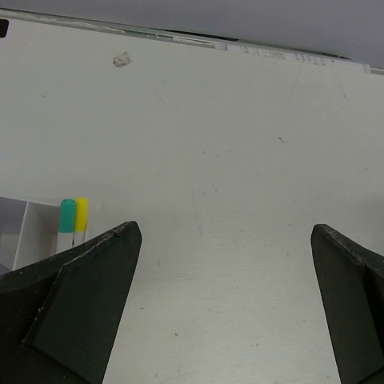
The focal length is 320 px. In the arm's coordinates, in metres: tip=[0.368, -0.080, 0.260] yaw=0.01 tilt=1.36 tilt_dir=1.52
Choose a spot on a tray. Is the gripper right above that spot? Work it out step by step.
Tray: pixel (6, 228)
Going straight down, the gripper lands at: (170, 299)
Error right in the picture ≈ -0.176 m
Error up in the picture ≈ 0.059 m
Picture right, in the arm's axes = (cos(yaw), sin(yaw)) = (cos(0.01), sin(0.01)) = (1.000, 0.010)
Picture up, in the arm's axes = (-sin(yaw), cos(yaw)) = (-0.010, 1.000)
Move = error right × picture right + error up × picture up = -0.176 × (1.000, 0.010) + 0.059 × (-0.010, 1.000) = (-0.177, 0.057) m
Target = tip + move = (0.368, -0.080) + (-0.177, 0.057) = (0.191, -0.023) m
Length of the move = √((-0.177)² + 0.057²) = 0.186 m
Lined up (within 0.02 m)? 0.186 ≥ 0.02, so no
